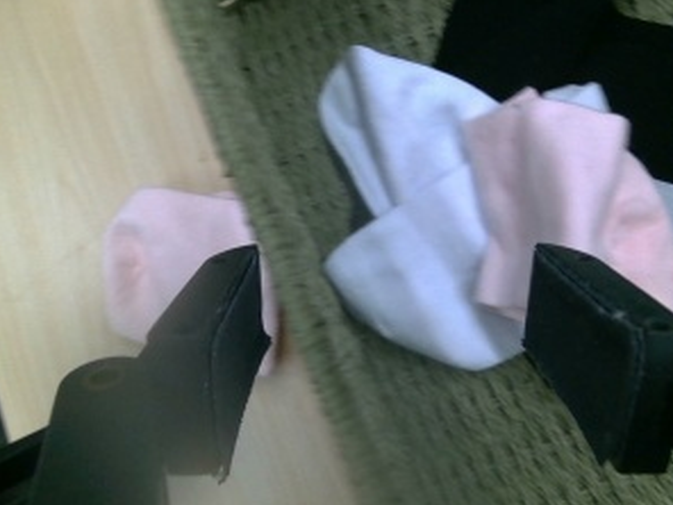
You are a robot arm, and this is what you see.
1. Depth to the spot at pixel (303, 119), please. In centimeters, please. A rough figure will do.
It's roughly 25 centimeters from the lens.
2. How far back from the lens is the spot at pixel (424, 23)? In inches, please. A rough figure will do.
The depth is 10 inches.
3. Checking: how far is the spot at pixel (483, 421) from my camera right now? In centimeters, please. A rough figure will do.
Looks like 22 centimeters.
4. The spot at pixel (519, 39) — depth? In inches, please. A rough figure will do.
I'd say 9 inches.
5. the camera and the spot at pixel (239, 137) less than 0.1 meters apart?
nope
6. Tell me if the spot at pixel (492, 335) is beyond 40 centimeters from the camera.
nope
